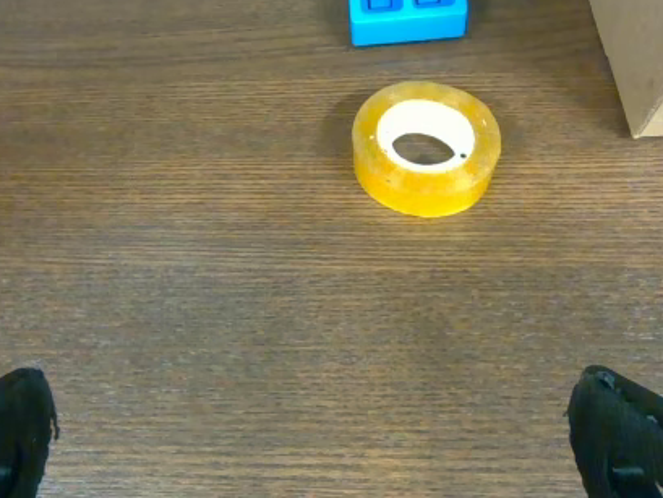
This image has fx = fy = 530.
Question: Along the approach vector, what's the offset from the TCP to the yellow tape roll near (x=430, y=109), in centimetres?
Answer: About 13.7 centimetres

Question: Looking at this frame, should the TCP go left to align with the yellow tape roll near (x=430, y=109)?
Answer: Nope

